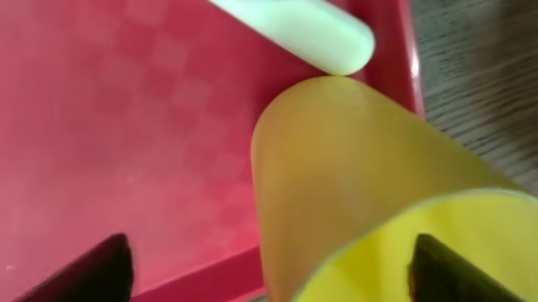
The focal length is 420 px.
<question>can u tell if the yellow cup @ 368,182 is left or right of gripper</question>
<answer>right</answer>
